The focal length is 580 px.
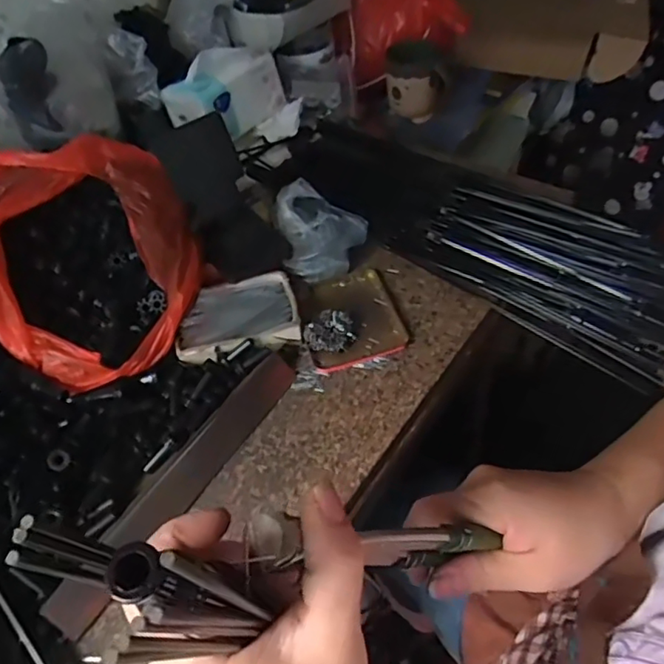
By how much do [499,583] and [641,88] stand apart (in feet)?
4.118

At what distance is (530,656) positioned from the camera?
0.459 meters

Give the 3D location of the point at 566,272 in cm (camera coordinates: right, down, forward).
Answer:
(24.0, -6.1, 59.6)

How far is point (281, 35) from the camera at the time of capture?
2.712ft

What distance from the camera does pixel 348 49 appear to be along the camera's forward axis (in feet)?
3.010

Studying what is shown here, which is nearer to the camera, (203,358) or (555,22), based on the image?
(203,358)

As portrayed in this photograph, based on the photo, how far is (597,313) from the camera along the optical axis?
1.878ft

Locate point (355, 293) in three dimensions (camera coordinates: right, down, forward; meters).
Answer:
(0.026, -0.043, 0.650)

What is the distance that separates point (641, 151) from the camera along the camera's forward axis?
1281 millimetres

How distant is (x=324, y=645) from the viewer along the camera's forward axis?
0.650 ft

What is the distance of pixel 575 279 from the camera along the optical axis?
0.590 m

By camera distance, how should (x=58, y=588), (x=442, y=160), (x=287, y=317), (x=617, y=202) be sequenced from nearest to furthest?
(x=58, y=588) < (x=287, y=317) < (x=442, y=160) < (x=617, y=202)

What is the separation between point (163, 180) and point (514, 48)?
0.689 m

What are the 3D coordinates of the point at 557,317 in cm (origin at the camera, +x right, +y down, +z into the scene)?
(22.7, -1.4, 58.6)

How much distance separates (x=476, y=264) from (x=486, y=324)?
75 millimetres

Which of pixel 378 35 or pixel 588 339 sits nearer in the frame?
pixel 588 339

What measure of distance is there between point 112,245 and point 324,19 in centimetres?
51.9

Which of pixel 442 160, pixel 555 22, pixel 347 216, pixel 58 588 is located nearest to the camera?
pixel 58 588

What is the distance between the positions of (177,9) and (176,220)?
387mm

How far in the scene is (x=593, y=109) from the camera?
50.05 inches

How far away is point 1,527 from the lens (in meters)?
0.473

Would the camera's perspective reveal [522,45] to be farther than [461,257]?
Yes

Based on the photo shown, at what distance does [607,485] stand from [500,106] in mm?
1006
